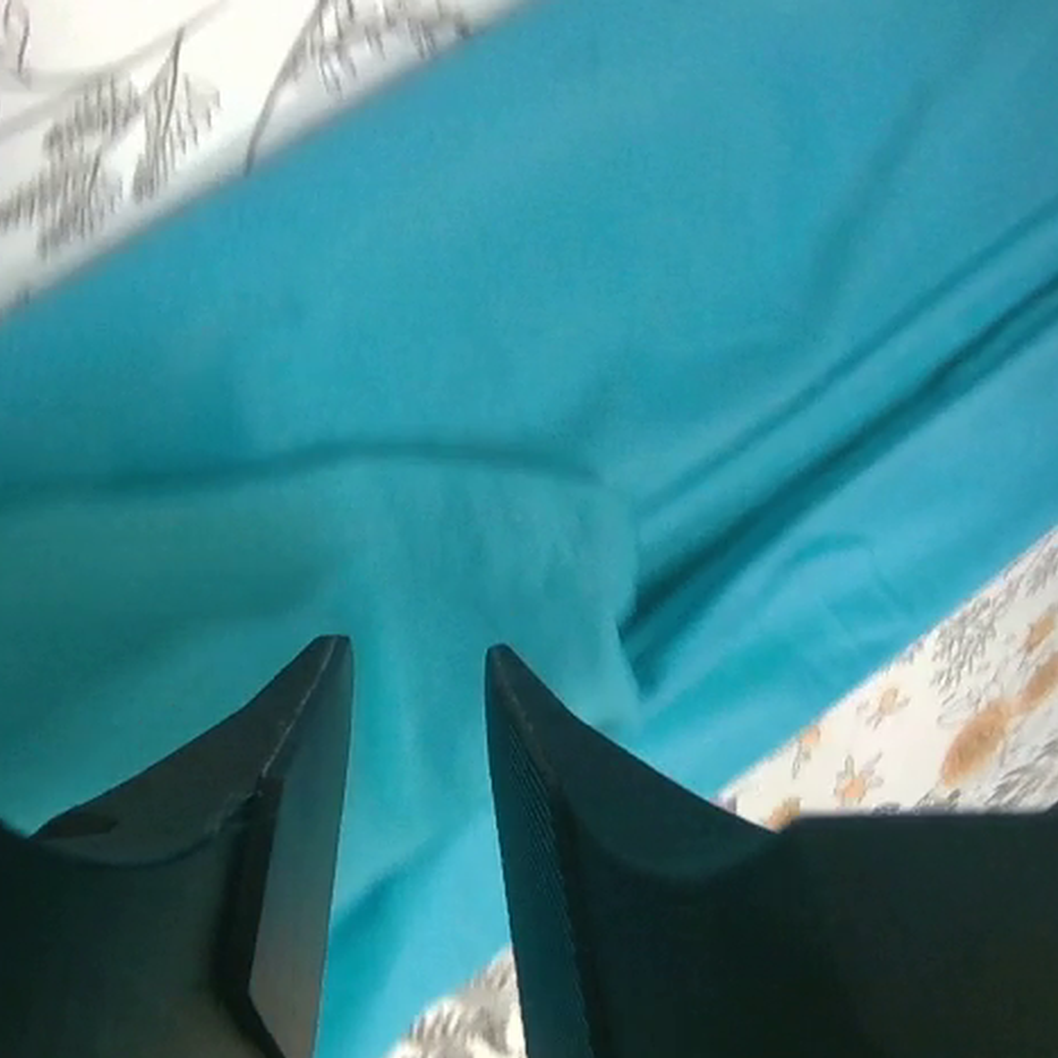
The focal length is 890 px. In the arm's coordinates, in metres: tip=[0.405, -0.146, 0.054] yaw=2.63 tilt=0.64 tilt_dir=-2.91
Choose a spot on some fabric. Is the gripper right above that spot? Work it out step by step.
Fabric: pixel (680, 338)
Spot straight below the gripper: (357, 603)
Error right in the picture ≈ 0.080 m
Error up in the picture ≈ 0.039 m
Picture right, in the arm's axes = (cos(yaw), sin(yaw)) = (cos(2.63), sin(2.63)) = (-0.872, 0.490)
Picture up, in the arm's axes = (-sin(yaw), cos(yaw)) = (-0.490, -0.872)
Move = error right × picture right + error up × picture up = 0.080 × (-0.872, 0.490) + 0.039 × (-0.490, -0.872) = (-0.089, 0.005) m
New position = tip + move = (0.405, -0.146) + (-0.089, 0.005) = (0.316, -0.141) m
Length of the move = √((-0.089)² + 0.005²) = 0.089 m
Lined up (within 0.02 m)? 0.089 ≥ 0.02, so no
